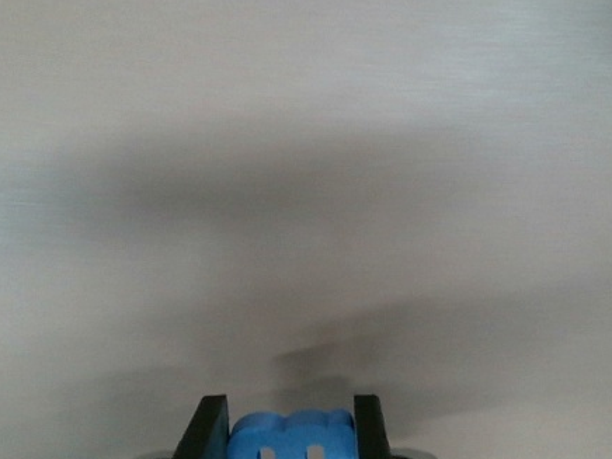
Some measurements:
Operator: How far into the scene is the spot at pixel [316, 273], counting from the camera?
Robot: The spot at pixel [316, 273] lies at roughly 16.3 cm from the camera.
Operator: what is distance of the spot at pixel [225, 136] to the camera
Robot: Measured from the camera, the spot at pixel [225, 136] is 15.7 cm away.
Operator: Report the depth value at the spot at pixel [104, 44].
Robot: The distance from the camera to the spot at pixel [104, 44] is 15.6 cm.
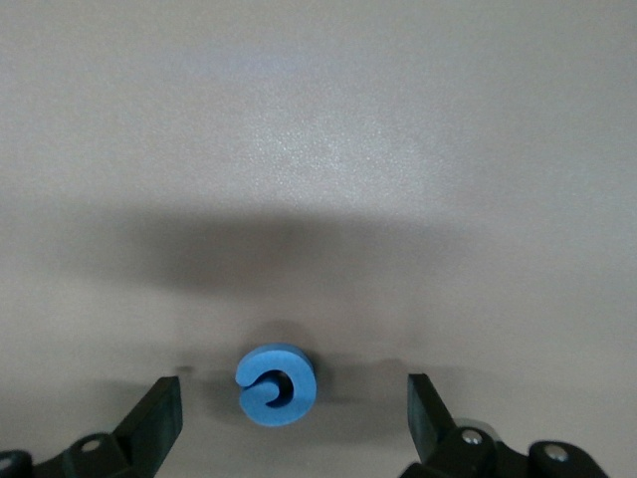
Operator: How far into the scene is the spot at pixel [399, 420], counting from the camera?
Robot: The spot at pixel [399, 420] lies at roughly 17.2 cm from the camera.
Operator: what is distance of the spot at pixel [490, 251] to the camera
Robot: Measured from the camera, the spot at pixel [490, 251] is 16.5 cm away.
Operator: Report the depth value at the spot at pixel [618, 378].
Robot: The distance from the camera to the spot at pixel [618, 378] is 17.5 cm.
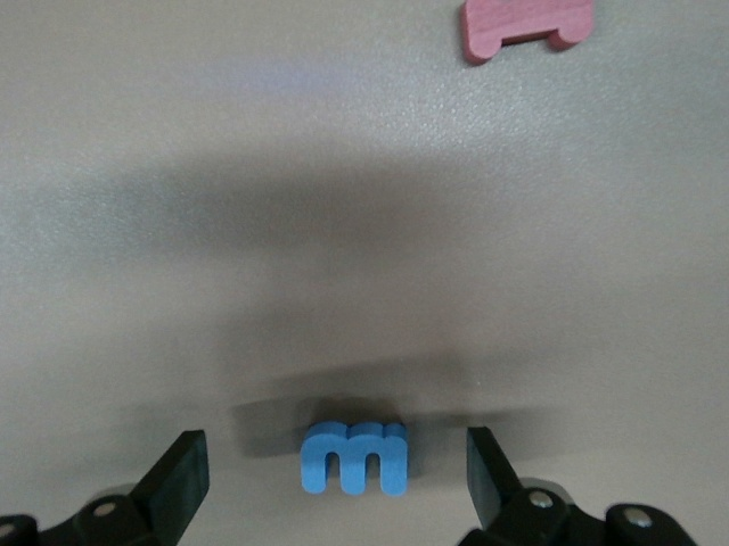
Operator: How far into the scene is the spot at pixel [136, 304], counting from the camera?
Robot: The spot at pixel [136, 304] lies at roughly 14.7 cm from the camera.
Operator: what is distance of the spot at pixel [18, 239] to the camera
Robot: Measured from the camera, the spot at pixel [18, 239] is 14.3 cm away.
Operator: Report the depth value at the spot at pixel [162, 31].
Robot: The distance from the camera to the spot at pixel [162, 31] is 12.7 cm.
